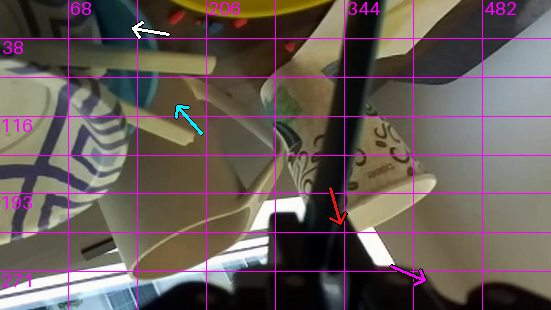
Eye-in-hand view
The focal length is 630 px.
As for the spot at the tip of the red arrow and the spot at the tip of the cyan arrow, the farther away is the spot at the tip of the cyan arrow.
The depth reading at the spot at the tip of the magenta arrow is 13 centimetres.
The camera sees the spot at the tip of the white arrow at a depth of 22 centimetres.
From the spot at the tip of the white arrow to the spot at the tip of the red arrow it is 11 centimetres.
